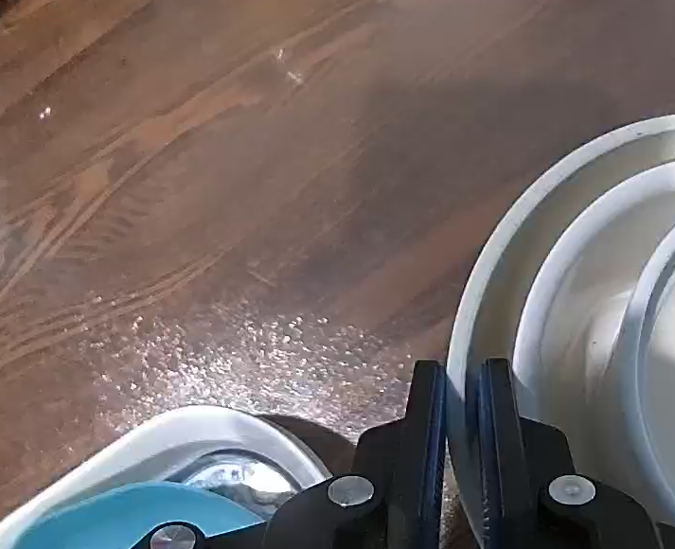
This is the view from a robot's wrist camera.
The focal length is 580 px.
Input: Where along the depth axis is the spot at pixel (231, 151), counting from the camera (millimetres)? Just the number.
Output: 221
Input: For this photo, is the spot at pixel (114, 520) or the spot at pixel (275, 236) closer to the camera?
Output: spot at pixel (114, 520)
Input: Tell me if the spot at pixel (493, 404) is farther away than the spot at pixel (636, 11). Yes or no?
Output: no
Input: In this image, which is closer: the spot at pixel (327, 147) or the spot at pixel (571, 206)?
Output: spot at pixel (571, 206)
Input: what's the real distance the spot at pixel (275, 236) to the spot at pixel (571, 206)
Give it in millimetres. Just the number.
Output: 108
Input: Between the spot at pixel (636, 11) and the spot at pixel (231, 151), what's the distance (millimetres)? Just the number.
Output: 178
